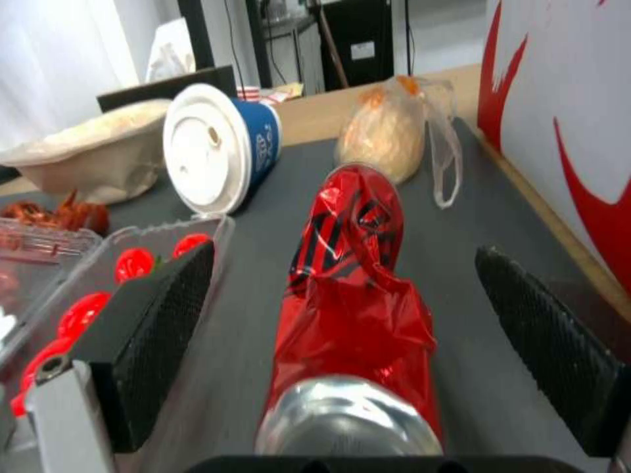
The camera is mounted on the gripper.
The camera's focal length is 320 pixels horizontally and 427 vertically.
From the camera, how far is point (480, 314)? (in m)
Approximately 0.165 meters.

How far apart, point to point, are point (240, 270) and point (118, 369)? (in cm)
Approximately 16.8 centimeters.

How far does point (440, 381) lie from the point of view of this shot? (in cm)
Approximately 14.3 centimeters.

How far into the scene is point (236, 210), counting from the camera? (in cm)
Approximately 30.9 centimeters.

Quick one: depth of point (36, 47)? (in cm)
Approximately 62.3 centimeters.

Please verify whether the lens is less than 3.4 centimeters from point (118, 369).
No.

